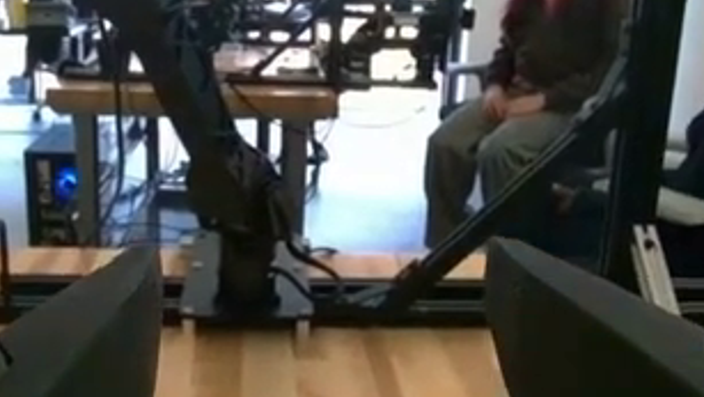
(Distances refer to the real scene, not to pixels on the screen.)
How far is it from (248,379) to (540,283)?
22.60 inches

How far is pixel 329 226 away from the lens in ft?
10.343

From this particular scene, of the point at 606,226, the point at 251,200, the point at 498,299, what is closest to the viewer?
the point at 498,299

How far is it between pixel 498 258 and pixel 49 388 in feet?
0.211

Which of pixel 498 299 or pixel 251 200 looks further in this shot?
pixel 251 200

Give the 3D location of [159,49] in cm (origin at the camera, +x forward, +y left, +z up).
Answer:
(54.0, 14.5, 11.2)

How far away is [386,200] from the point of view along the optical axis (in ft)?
11.530

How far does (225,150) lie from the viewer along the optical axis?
0.637 meters

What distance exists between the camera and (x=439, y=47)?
7.471 ft

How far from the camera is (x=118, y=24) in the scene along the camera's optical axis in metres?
0.522

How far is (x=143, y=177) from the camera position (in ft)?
9.788

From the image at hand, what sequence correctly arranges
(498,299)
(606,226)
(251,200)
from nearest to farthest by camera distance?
(498,299), (251,200), (606,226)

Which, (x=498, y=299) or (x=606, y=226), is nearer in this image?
(x=498, y=299)

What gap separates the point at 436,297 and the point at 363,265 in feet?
0.353

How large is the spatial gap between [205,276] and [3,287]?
323 millimetres

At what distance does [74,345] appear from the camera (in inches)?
2.78

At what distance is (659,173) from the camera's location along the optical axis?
29.16 inches

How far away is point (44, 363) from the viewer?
6.7cm

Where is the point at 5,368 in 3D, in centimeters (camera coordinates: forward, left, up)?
(6.5, 3.2, -1.6)

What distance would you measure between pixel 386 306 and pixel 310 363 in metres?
0.111

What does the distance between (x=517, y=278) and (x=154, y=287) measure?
4.7 centimetres

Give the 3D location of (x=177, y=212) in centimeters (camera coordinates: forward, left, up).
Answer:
(296.4, 71.2, -5.5)
